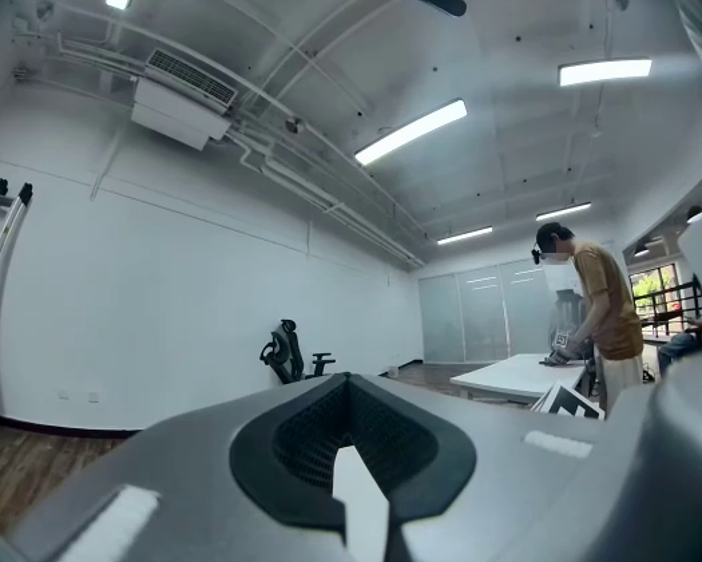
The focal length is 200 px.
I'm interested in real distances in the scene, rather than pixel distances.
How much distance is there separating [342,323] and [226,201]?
4.734m

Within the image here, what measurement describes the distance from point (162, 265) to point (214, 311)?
1315 mm

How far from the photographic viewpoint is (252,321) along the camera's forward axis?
13.528 feet

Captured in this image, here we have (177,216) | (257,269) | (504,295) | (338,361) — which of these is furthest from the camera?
(504,295)

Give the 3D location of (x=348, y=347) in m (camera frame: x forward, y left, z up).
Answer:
(6.379, 0.084, -2.156)

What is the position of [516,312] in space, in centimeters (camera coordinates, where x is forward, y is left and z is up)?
(759.4, -746.8, -139.4)

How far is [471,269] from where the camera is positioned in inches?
362.35

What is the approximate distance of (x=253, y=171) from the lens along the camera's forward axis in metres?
4.714

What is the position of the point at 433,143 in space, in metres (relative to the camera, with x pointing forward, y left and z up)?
(5.173, -2.481, 4.121)

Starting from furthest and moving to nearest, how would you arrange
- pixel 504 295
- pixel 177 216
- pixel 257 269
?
pixel 504 295 → pixel 257 269 → pixel 177 216

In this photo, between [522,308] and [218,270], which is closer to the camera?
[218,270]

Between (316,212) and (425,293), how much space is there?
732.8cm

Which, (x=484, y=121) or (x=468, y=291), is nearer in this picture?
(x=484, y=121)

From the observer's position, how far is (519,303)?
24.861 ft

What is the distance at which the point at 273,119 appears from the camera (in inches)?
160.85

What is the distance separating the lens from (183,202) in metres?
3.307

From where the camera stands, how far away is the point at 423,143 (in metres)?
5.199

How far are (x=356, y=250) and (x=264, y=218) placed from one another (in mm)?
3772

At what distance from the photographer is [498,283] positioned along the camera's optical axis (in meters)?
8.307

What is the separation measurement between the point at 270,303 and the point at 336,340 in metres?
2.431

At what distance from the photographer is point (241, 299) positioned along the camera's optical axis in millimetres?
4031

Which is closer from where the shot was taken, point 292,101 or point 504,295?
point 292,101

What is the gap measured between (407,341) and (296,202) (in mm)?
7985
